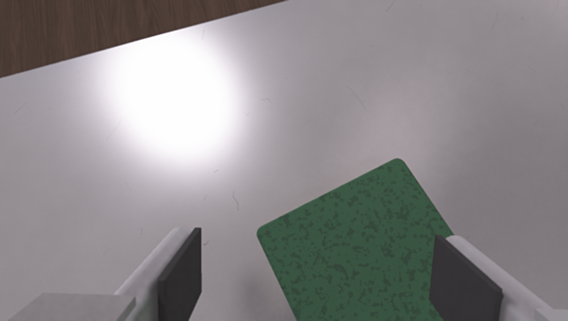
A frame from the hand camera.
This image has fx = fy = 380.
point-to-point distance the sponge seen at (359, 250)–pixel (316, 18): 15.0 cm
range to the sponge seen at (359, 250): 15.1 cm
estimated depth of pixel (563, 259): 17.4 cm
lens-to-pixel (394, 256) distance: 14.9 cm
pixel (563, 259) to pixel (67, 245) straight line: 23.9 cm
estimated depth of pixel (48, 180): 20.4 cm
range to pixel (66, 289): 18.2 cm
